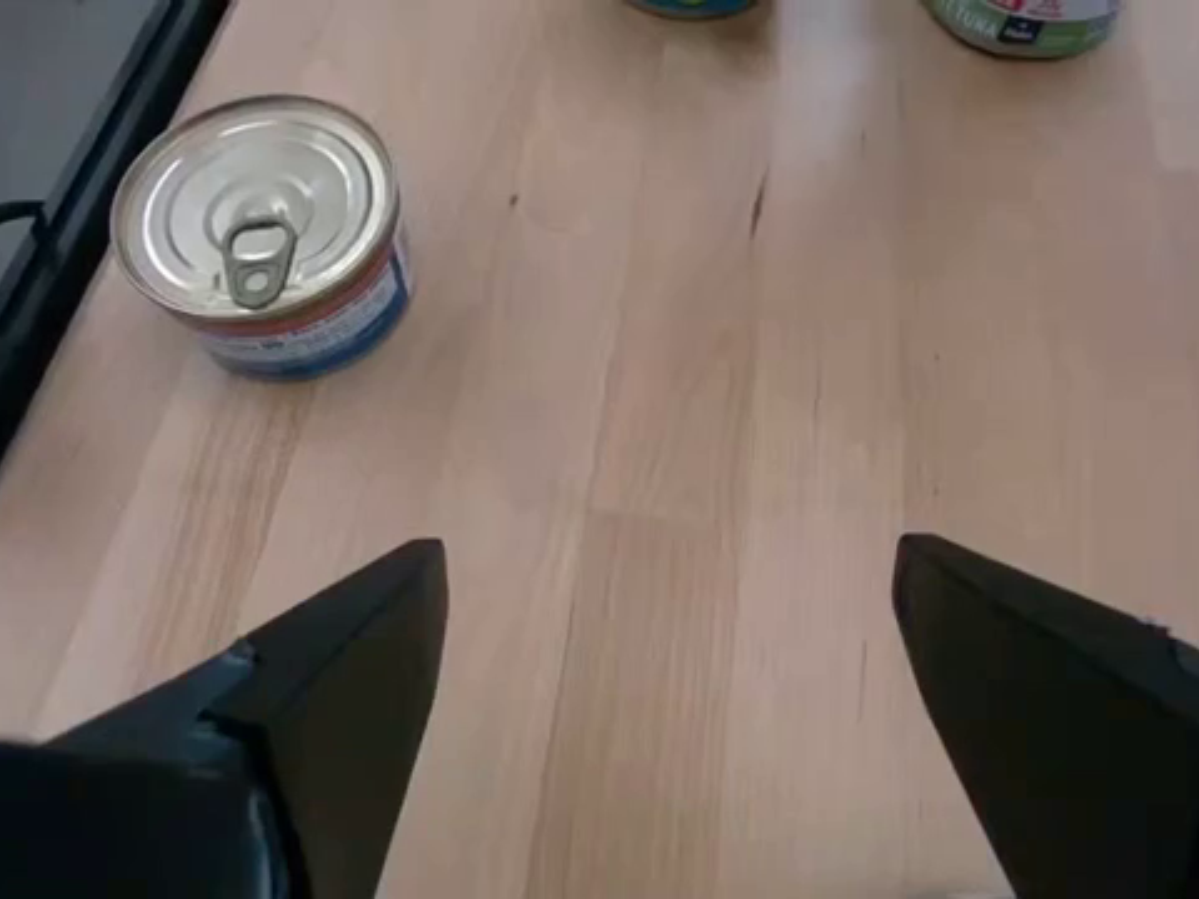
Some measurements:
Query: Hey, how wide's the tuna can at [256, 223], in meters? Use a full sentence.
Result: Edge to edge, the tuna can at [256, 223] spans 0.08 m.
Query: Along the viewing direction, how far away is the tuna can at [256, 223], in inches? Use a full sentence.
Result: The z-distance from the camera to the tuna can at [256, 223] is 10 in.
